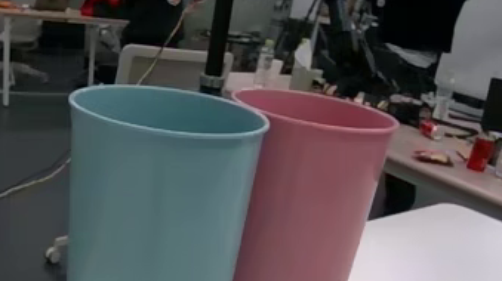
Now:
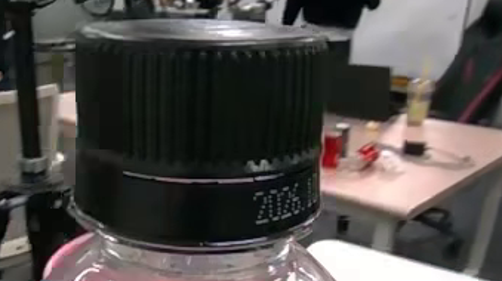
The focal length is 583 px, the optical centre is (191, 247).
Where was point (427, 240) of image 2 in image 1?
out of view
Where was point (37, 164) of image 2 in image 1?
[215, 82]
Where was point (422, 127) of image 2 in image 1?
out of view
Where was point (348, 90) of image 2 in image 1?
out of view
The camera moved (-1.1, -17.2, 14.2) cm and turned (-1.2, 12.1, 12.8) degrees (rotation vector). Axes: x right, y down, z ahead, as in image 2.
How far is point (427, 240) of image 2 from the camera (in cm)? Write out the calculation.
Match in image 1: out of view, so can't triangulate
Depth ~ 313.4 cm
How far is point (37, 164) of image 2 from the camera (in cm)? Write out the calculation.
Match in image 1: (215, 82)
Lens distortion: small
With the camera's turn undone = (215, 82) rotated by (1.2, -12.1, -12.8) degrees = (52, 78)
Disparity in y = 78 - 164 = -86 px
Pixels from centre = 78 - 247 = -169 px
Depth = (focal length * move down - pixels from centre * move ahead) / disparity = (583 * (-17.2) - (-169) * 14.2) / (-86) = (-10027.6 - (-2399.8)) / (-86) = -7627.8 / (-86) = 88.7 cm
